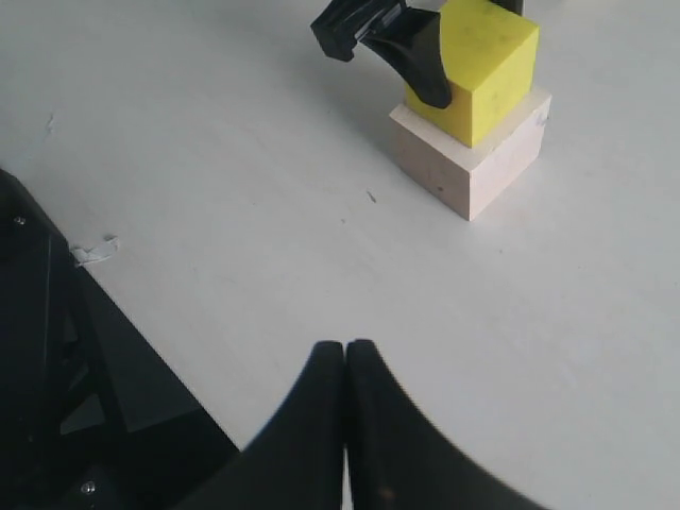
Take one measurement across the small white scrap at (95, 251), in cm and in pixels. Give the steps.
Actual size ≈ 4.1 cm
Edges: (76, 258), (119, 245)
Size in pixels = √((119 - 76)² + (258 - 245)²) = 45 px
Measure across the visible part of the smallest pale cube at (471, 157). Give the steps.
Actual size ≈ 10.8 cm
Edges: (400, 166), (538, 149)
Size in pixels = √((538 - 400)² + (166 - 149)²) = 139 px
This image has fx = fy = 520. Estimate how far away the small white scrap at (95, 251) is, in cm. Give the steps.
Depth = focal length × actual size / size in pixels = 520 × 4.1 / 45 = 47.4 cm
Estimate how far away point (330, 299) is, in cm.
41.9
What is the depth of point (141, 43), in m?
0.592
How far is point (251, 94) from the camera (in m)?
0.526
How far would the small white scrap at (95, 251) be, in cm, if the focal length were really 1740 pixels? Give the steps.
Depth = focal length × actual size / size in pixels = 1740 × 4.1 / 45 = 158.5 cm
